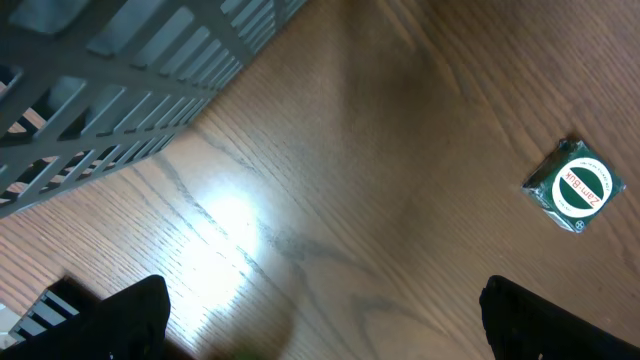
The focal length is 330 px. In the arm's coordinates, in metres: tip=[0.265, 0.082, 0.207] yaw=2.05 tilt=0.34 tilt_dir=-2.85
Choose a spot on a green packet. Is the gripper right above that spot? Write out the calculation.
Green packet: pixel (572, 185)
Spot straight below the gripper: (306, 189)
Gap right in the image: about 0.249 m
Gap up in the image: about 0.006 m
Image right, in the arm's axes = (cos(yaw), sin(yaw)) = (cos(2.05), sin(2.05)) = (-0.461, 0.887)
Image up, in the arm's axes = (-sin(yaw), cos(yaw)) = (-0.887, -0.461)
Move = gap right * image right + gap up * image up = 0.249 * (-0.461, 0.887) + 0.006 * (-0.887, -0.461) = (-0.120, 0.218) m
Goal = tip + move = (0.265, 0.082) + (-0.120, 0.218) = (0.145, 0.300) m
Length of the move = sqrt((-0.120)^2 + 0.218^2) = 0.249 m
Lined up (within 0.02 m)? 0.249 >= 0.02, so no
